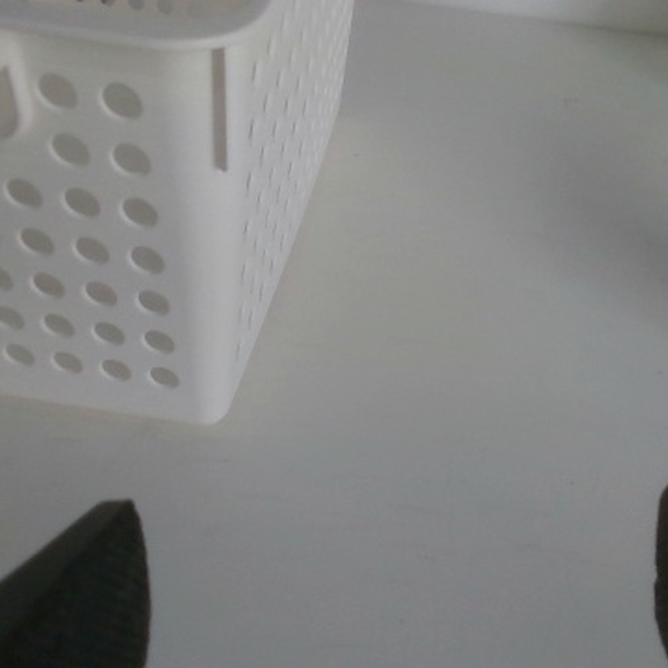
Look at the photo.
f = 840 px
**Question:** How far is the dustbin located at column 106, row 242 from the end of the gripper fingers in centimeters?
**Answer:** 14.6

